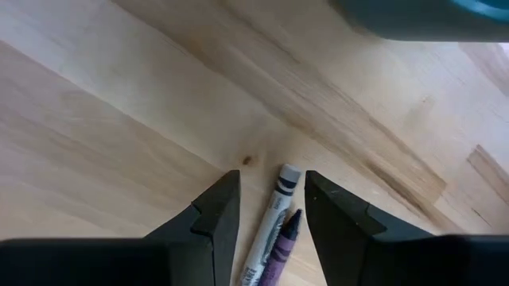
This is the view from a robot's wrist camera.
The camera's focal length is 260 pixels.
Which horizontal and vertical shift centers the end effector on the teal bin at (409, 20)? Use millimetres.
39 mm to the right / 63 mm up

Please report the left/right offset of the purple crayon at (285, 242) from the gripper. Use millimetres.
4 mm to the right

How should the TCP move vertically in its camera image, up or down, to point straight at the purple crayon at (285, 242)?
down

